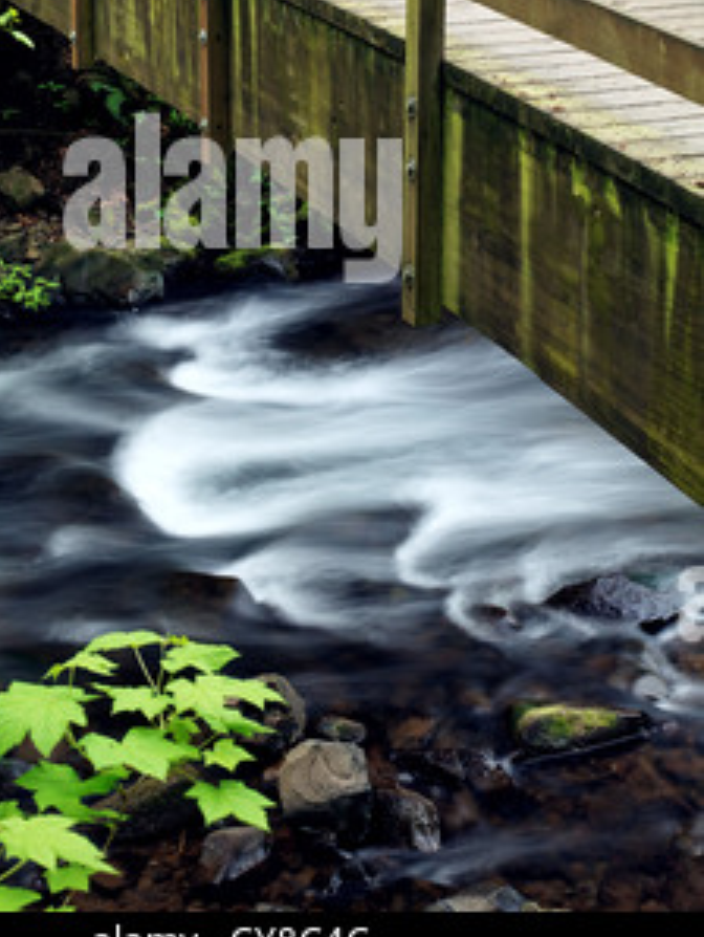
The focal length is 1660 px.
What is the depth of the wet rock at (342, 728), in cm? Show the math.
Edges: (318, 726), (367, 734)
Actual span ≈ 18.2 cm
Span in pixels = √((367 - 318)² + (734 - 726)²) = 50 px
Distance from the camera = focal length × actual span / span in pixels = 1660 × 18.2 / 50 = 604.2 cm
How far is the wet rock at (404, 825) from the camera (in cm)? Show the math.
Edges: (379, 821), (440, 821)
Actual span ≈ 20.4 cm
Span in pixels = 440 - 379 = 61 px
Distance from the camera = focal length × actual span / span in pixels = 1660 × 20.4 / 61 = 555.1 cm
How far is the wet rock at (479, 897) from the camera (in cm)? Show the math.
Edges: (427, 908), (546, 908)
Actual span ≈ 37.4 cm
Span in pixels = 546 - 427 = 119 px
Distance from the camera = focal length × actual span / span in pixels = 1660 × 37.4 / 119 = 521.7 cm
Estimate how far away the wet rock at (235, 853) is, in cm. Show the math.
Edges: (200, 855), (268, 855)
Actual span ≈ 22.3 cm
Span in pixels = 268 - 200 = 68 px
Distance from the camera = focal length × actual span / span in pixels = 1660 × 22.3 / 68 = 544.4 cm
